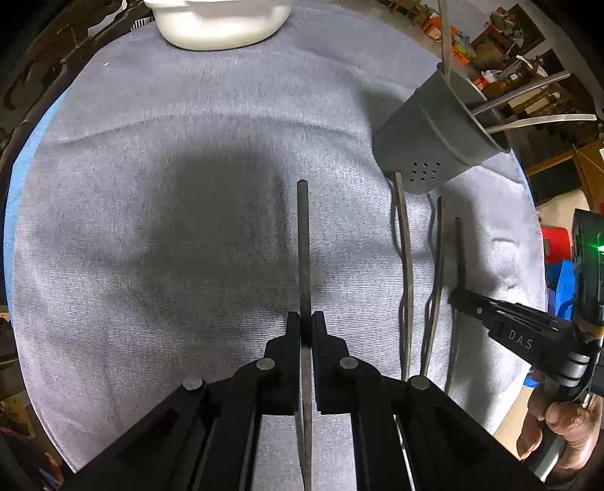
Work out how far point 248,115 is from the camera's viewpoint.
Answer: around 0.16m
How far off is point 475,392 from whoever took this picture?
Answer: around 0.18m
Depth to point 126,258, please.
Answer: around 0.12m
how far is it point 475,392 to point 362,351
Answer: around 0.19m
